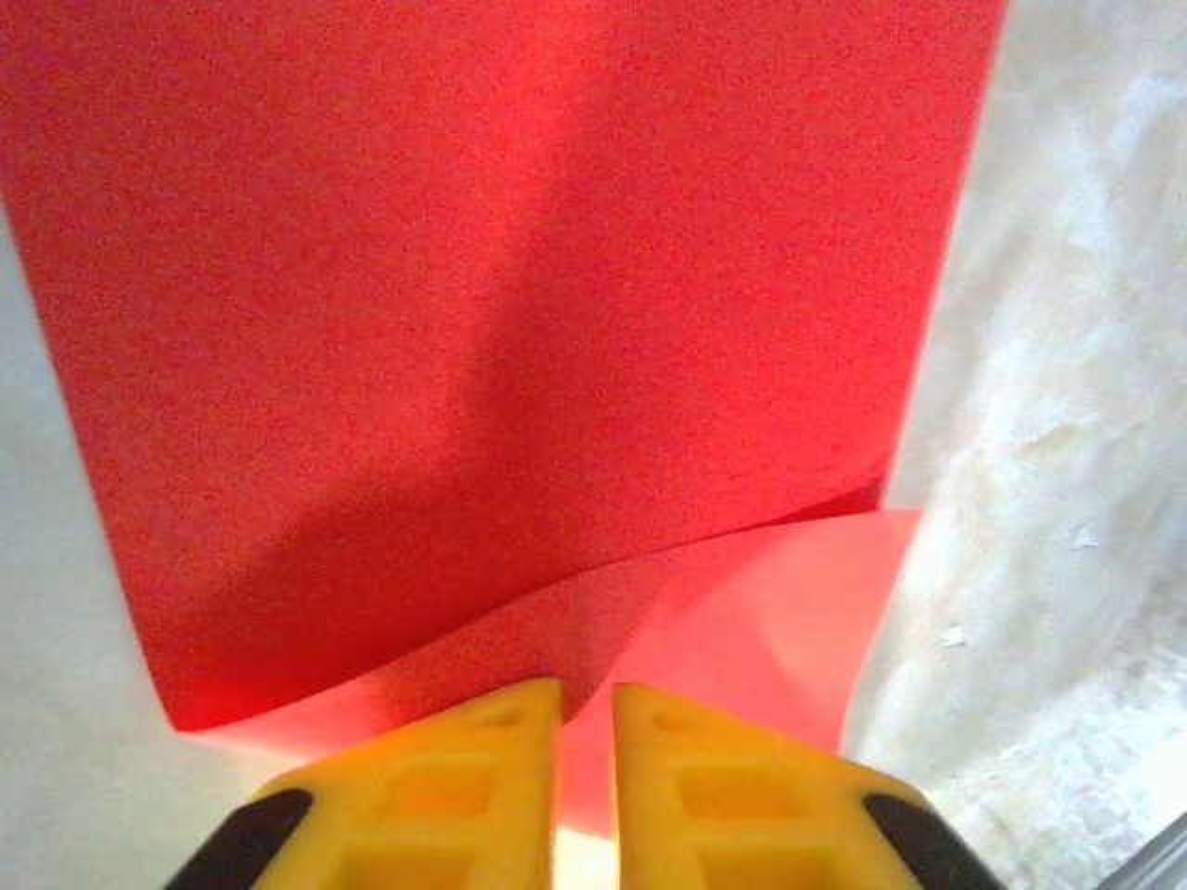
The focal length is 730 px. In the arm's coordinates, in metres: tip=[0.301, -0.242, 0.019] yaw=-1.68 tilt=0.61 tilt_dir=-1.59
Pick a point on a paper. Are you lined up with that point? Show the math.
Paper: pixel (501, 334)
Going straight down, the gripper lands at: (572, 701)
Error right in the image ≈ -0.008 m
Error up in the image ≈ 0.050 m
Image right, in the arm's axes = (cos(yaw), sin(yaw)) = (cos(-1.68), sin(-1.68)) = (-0.109, -0.994)
Image up, in the arm's axes = (-sin(yaw), cos(yaw)) = (0.994, -0.109)
Move = error right × image right + error up × image up = -0.008 × (-0.109, -0.994) + 0.050 × (0.994, -0.109) = (0.051, 0.003) m
New position = tip + move = (0.301, -0.242) + (0.051, 0.003) = (0.352, -0.239) m
Length of the move = √(0.051² + 0.003²) = 0.051 m
Lined up (within 0.02 m)? 0.051 ≥ 0.02, so no
